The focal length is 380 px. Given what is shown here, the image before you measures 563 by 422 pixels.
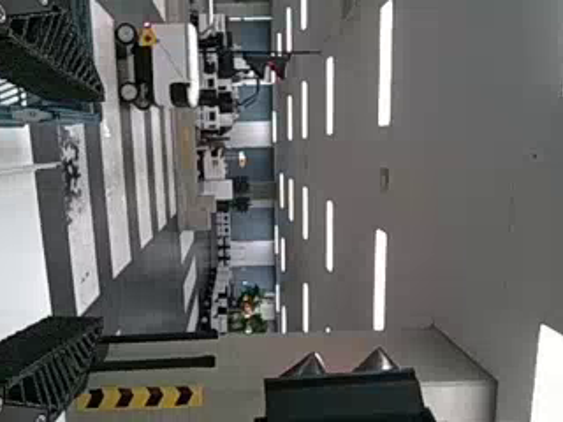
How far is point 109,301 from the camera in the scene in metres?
2.993

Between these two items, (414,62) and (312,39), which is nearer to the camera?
(414,62)

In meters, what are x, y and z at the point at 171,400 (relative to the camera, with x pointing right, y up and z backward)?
(-0.699, -1.202, -2.358)

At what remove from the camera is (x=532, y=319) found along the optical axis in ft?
7.407

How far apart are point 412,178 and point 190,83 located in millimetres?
2240

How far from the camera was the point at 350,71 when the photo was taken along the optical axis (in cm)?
537.8

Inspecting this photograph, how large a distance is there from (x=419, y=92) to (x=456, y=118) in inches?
25.98

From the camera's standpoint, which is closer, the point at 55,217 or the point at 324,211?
the point at 55,217

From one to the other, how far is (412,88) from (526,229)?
182.4 cm

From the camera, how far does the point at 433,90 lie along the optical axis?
3.241 metres

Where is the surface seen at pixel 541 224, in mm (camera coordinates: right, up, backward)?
(1376, -70, -2166)

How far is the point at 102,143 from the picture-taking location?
9.571 ft

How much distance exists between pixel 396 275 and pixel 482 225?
153.0cm

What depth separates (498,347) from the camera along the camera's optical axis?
2542 mm

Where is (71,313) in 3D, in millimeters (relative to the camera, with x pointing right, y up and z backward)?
(-1319, -647, -2270)

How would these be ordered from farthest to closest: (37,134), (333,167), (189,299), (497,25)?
1. (189,299)
2. (333,167)
3. (497,25)
4. (37,134)

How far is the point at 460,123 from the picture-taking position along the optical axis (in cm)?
288.8

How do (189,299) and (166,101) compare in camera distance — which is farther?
(189,299)

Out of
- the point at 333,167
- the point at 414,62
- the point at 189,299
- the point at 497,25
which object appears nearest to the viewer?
the point at 497,25

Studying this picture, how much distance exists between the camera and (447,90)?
302.9cm

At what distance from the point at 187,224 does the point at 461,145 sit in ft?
15.986

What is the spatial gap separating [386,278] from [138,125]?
3.217 m

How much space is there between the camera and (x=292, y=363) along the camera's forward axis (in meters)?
2.778
